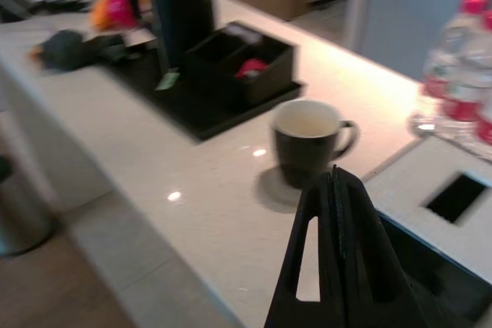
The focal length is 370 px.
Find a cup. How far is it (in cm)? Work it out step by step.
Position in the image: (309, 124)
Edge pixels: (278, 159), (334, 109)
Apparent span = sqrt((334 - 278)^2 + (159 - 109)^2) = 75 px
Actual span: about 10.1 cm
Depth = focal length * actual span / apparent span = 370 * 10.1 / 75 = 49.8 cm
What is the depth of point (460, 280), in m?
0.253
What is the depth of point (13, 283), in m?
1.347
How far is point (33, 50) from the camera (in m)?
0.710
